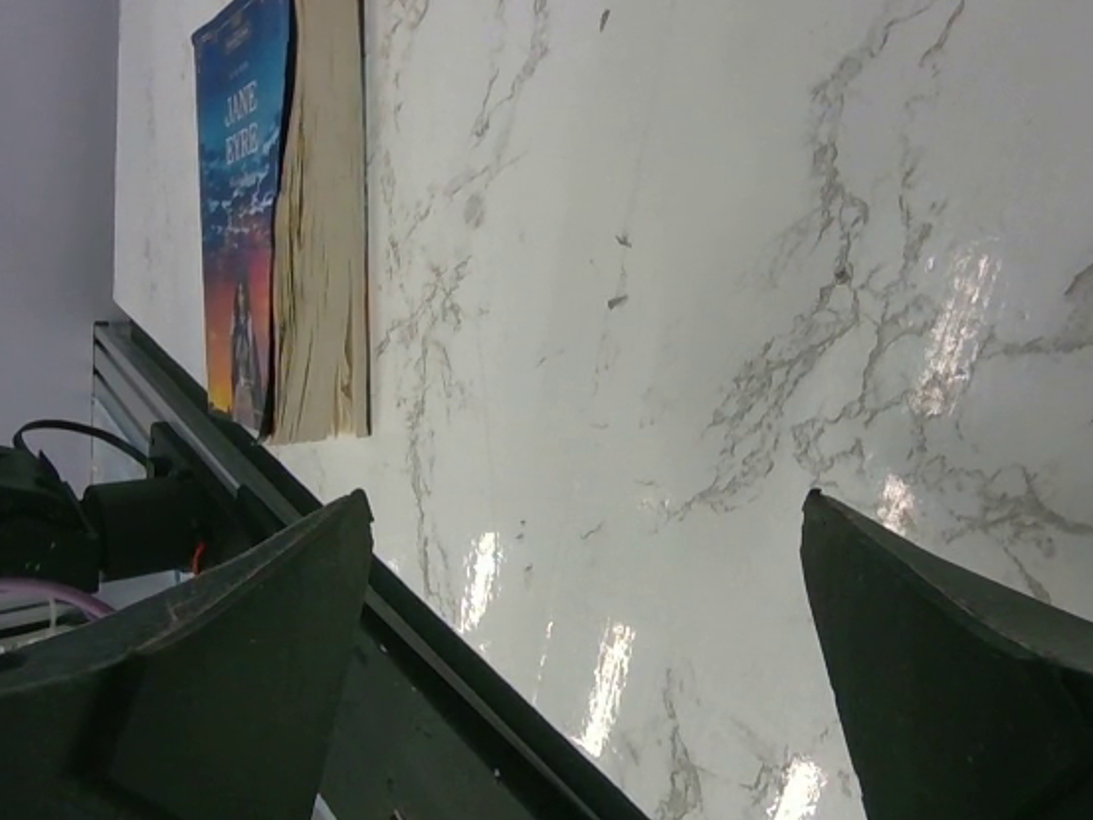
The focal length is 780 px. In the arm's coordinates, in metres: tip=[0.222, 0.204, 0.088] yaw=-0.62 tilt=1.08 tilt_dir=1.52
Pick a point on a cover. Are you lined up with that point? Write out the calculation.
Cover: at (244, 44)
Where the gripper would land if it went straight down: (796, 479)
Error right in the picture ≈ -0.272 m
Error up in the picture ≈ 0.189 m
Picture right, in the arm's axes = (cos(yaw), sin(yaw)) = (cos(-0.62), sin(-0.62)) = (0.814, -0.581)
Picture up, in the arm's axes = (-sin(yaw), cos(yaw)) = (0.581, 0.814)
Move = error right * picture right + error up * picture up = -0.272 * (0.814, -0.581) + 0.189 * (0.581, 0.814) = (-0.112, 0.312) m
Target = tip + move = (0.222, 0.204) + (-0.112, 0.312) = (0.110, 0.516) m
Length of the move = sqrt((-0.112)^2 + 0.312^2) = 0.331 m
Lined up (within 0.02 m)? 0.331 >= 0.02, so no
